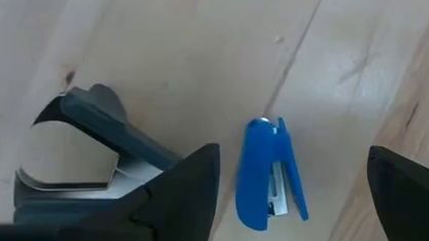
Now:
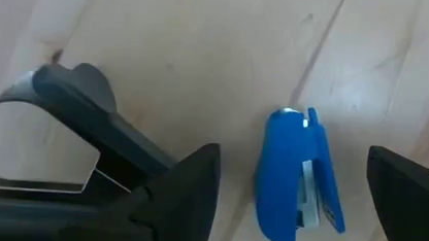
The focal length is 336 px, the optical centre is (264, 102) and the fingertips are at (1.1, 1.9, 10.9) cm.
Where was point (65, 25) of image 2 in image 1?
[77, 51]
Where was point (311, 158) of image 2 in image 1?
[280, 159]
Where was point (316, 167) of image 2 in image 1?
[283, 167]
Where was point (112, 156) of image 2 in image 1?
[129, 157]
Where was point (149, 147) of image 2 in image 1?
[157, 148]
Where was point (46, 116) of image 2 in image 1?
[75, 131]
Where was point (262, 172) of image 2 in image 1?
[241, 171]
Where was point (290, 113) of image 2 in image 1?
[263, 122]
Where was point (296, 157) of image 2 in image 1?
[267, 158]
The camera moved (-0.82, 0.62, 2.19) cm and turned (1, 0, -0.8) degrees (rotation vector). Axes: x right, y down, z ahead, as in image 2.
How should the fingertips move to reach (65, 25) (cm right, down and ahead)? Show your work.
Same point in image 1: (77, 51)
Lens distortion: small
With the camera's turn undone = (77, 51) rotated by (-1, 0, 0.8) degrees = (78, 54)
Disparity in y = 54 - 25 = 29 px
Pixels from centre = 54 - 102 = -48 px
Depth = (focal length × move down - pixels from centre × move ahead) / disparity = (336 × 0.62 - (-48) × 2.19) / 29 = (208.32 - (-105.12)) / 29 = 313.44 / 29 = 10.8 cm
Right of the camera = (x - centre x) × depth / focal length = (65 - 264) × 10.8 / 336 = -6.4 cm
Down from the camera = (y - centre y) × depth / focal length = (25 - 102) × 10.8 / 336 = -2.5 cm
From the fingertips = (right, down, depth) - fingertips = (-6.4, -2.5, 10.8) - (1.1, 1.9, 10.9) = (-7.5, -4.4, -0.1) cm
Between the fingers? no
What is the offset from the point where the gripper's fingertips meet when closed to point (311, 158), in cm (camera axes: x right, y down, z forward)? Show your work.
Same point in image 1: (280, 159)
Lens distortion: small
With the camera's turn undone = (280, 159) rotated by (-1, 0, 0.8) degrees = (279, 165)
Disparity in x = 279 - 311 = -32 px
Pixels from centre = 279 - 264 = 15 px
Depth = (focal length × move right - pixels from centre × move ahead) / disparity = (336 × (-0.82) - 15 × 2.19) / (-32) = (-275.52 - 32.85) / (-32) = -308.37 / (-32) = 9.6 cm
Right of the camera = (x - centre x) × depth / focal length = (311 - 264) × 9.6 / 336 = 1.3 cm
Down from the camera = (y - centre y) × depth / focal length = (158 - 102) × 9.6 / 336 = 1.6 cm
From the fingertips = (right, down, depth) - fingertips = (1.3, 1.6, 9.6) - (1.1, 1.9, 10.9) = (0.2, -0.3, -1.3) cm
Between the fingers? yes
